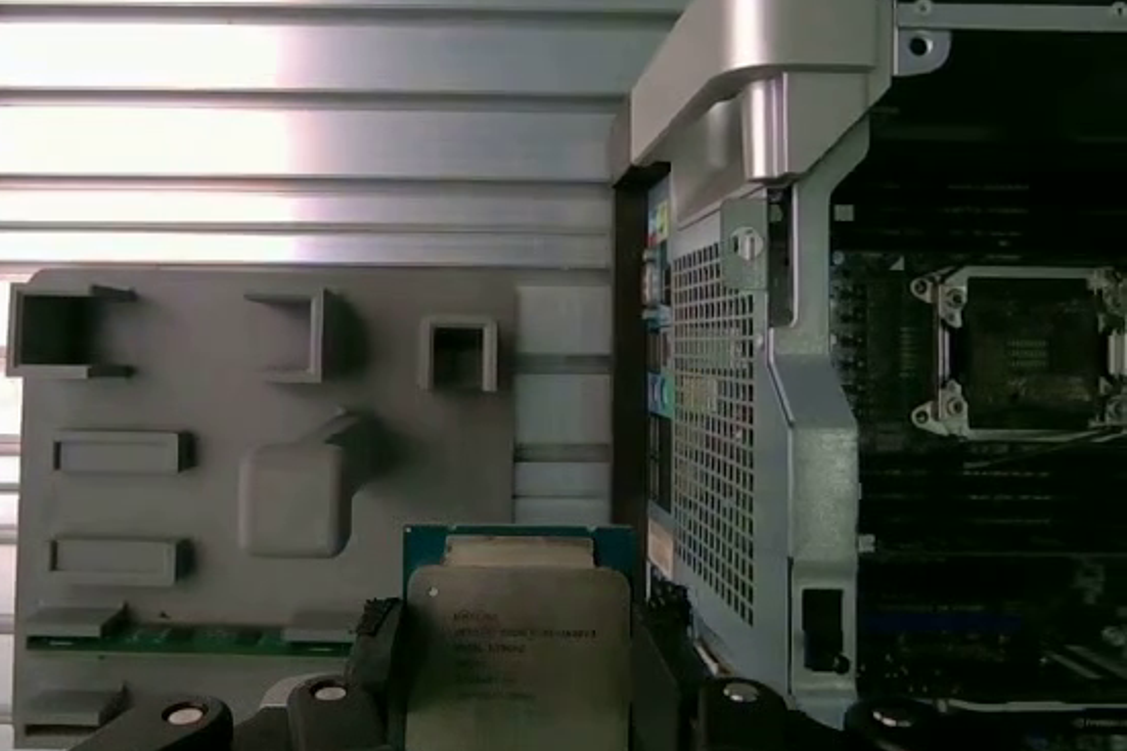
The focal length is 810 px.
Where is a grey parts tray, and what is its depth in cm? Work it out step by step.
Position in the image: (238, 434)
Edges: (21, 506), (510, 506)
Size in the image = 510 - 21 = 489 px
Physical size ≈ 21.6 cm
Distance = focal length × physical size / size in the image = 810 × 21.6 / 489 = 35.8 cm
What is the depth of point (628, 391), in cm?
34.8
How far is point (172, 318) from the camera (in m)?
0.360
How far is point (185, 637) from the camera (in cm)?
34.1
